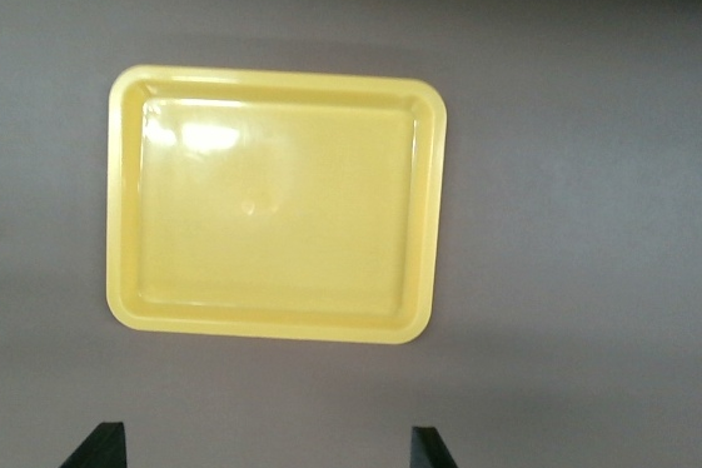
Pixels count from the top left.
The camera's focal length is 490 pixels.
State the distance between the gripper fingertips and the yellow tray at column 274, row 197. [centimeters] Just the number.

37.2

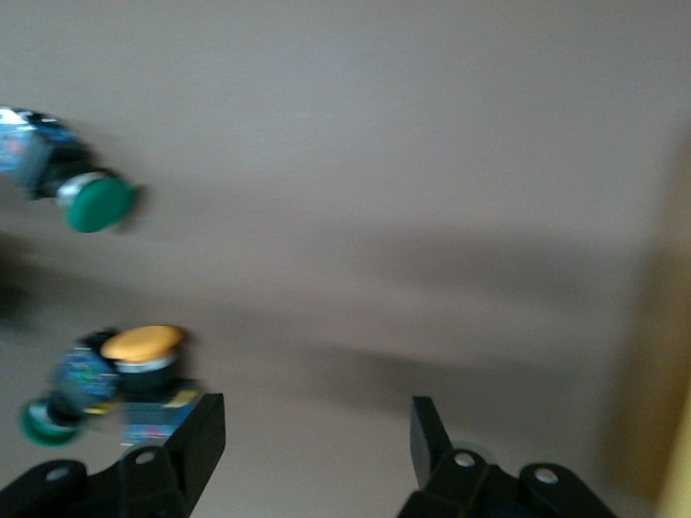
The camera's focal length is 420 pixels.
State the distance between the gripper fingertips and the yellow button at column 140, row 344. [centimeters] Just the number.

13.7

